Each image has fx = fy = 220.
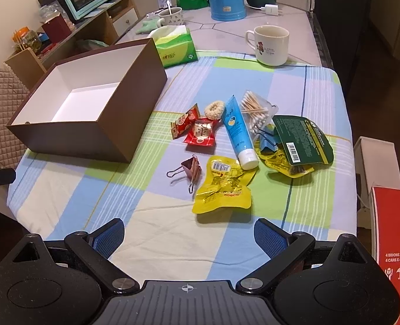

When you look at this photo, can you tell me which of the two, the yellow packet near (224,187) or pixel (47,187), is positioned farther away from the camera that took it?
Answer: pixel (47,187)
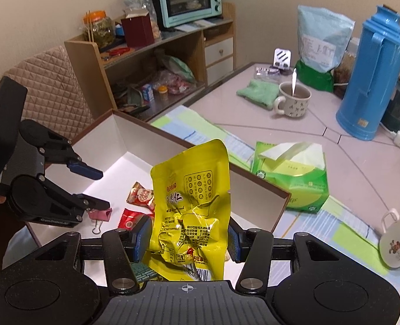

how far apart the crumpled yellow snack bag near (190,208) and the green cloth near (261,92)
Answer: around 53 centimeters
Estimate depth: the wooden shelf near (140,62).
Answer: around 126 centimeters
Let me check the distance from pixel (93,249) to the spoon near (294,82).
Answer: around 59 centimeters
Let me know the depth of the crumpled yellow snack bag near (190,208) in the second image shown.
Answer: around 12 centimeters
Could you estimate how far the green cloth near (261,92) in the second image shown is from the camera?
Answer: around 58 centimeters
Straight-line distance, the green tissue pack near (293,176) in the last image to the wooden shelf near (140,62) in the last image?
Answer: around 125 centimeters
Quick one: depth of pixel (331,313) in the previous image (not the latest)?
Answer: around 4 centimeters
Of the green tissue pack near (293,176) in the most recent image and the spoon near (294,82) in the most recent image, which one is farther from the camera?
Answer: the spoon
